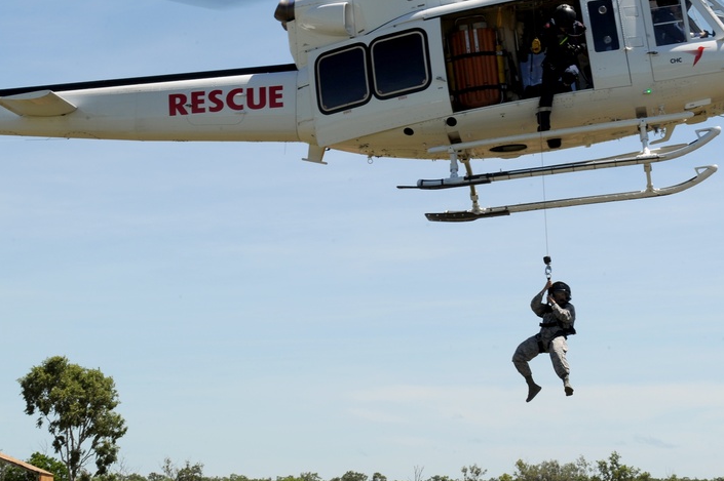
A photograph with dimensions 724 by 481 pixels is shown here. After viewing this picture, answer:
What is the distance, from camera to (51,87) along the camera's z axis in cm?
1836

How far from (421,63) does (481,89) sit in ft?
3.25

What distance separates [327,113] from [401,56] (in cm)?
150

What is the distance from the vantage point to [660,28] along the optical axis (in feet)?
50.6

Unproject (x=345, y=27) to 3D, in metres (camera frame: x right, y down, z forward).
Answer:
(-0.25, -3.29, 16.47)

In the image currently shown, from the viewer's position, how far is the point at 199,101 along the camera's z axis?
57.8 feet

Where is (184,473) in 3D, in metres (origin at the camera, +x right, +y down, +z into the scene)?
(-10.85, 14.22, 66.29)

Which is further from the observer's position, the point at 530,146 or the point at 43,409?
the point at 43,409

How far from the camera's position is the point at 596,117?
15.6m

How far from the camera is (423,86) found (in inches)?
626

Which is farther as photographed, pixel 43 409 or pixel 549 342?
pixel 43 409

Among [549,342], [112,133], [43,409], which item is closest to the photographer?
[549,342]

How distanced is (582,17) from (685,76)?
1.68m

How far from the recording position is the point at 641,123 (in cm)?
1560

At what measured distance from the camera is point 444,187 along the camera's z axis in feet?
50.9

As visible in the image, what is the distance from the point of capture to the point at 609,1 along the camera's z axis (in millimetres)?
15460

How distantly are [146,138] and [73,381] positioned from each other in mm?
29206

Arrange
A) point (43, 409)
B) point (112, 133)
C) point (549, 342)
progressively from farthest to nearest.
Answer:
point (43, 409), point (112, 133), point (549, 342)

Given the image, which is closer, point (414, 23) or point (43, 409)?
point (414, 23)

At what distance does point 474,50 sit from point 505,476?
1617 inches

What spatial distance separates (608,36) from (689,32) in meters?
1.17

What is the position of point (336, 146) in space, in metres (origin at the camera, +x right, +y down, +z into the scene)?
(-0.40, -1.48, 16.83)

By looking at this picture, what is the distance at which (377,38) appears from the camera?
1621cm
